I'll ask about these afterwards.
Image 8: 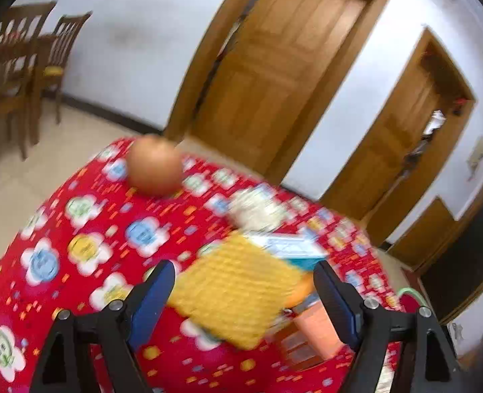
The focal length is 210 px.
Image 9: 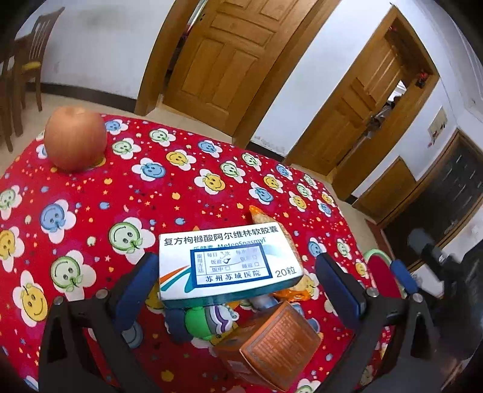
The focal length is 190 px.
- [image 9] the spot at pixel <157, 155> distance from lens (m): 0.205
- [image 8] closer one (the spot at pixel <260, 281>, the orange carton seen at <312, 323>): orange carton seen at <312, 323>
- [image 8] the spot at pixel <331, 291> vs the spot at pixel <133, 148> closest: spot at pixel <331, 291>
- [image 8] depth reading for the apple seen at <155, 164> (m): 0.201
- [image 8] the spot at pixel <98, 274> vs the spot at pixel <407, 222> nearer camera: spot at pixel <98, 274>
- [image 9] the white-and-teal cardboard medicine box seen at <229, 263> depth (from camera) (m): 0.108
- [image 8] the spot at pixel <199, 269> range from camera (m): 0.152
